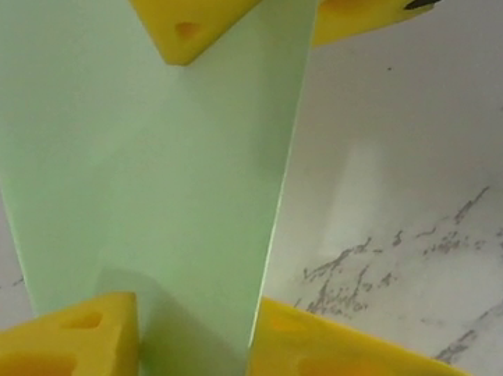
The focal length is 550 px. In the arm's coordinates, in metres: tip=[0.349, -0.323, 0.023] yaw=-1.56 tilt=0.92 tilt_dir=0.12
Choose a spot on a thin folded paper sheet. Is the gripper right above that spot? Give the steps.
Thin folded paper sheet: at (140, 144)
Where the gripper would land: (184, 323)
Error right in the image ≈ -0.009 m
Error up in the image ≈ 0.032 m
Image right, in the arm's axes = (cos(yaw), sin(yaw)) = (cos(-1.56), sin(-1.56)) = (0.011, -1.000)
Image up, in the arm's axes = (-sin(yaw), cos(yaw)) = (1.000, 0.011)
Move = error right · image right + error up · image up = -0.009 · (0.011, -1.000) + 0.032 · (1.000, 0.011) = (0.032, 0.009) m
New position = tip + move = (0.349, -0.323) + (0.032, 0.009) = (0.381, -0.314) m
Length of the move = √(0.032² + 0.009²) = 0.033 m
Lined up (within 0.02 m)? 0.033 ≥ 0.02, so no
